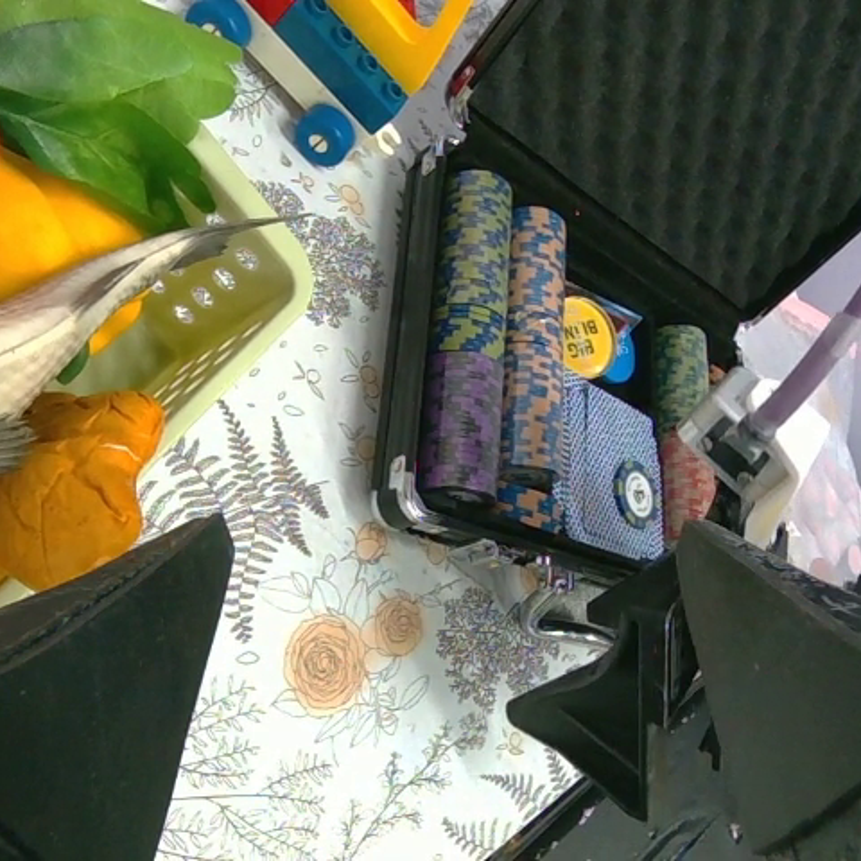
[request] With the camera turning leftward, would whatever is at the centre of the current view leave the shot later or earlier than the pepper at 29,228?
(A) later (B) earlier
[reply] B
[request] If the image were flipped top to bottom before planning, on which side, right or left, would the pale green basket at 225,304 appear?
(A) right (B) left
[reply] B
